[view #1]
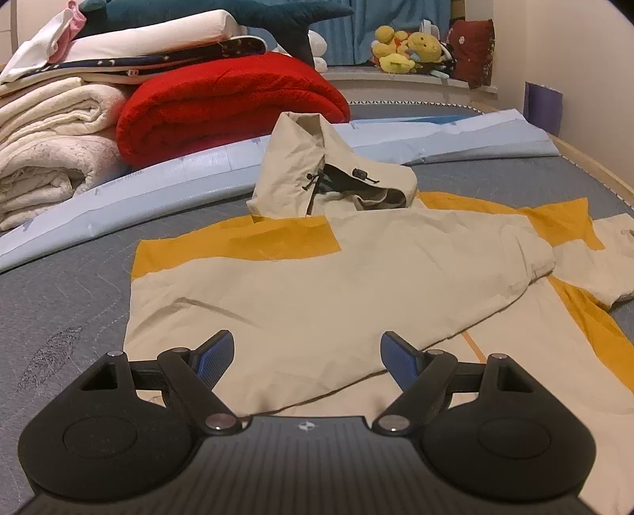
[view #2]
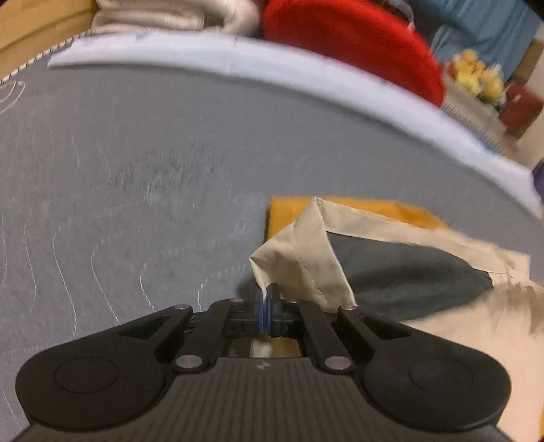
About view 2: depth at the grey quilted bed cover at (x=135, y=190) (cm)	24.9
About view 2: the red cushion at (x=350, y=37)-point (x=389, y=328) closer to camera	point (x=389, y=328)
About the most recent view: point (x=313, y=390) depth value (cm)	5.0
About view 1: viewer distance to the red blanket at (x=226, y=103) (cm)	56.9
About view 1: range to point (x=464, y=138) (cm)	67.0
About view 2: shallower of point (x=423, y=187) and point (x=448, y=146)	point (x=423, y=187)
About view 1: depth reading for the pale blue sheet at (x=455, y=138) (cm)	66.8
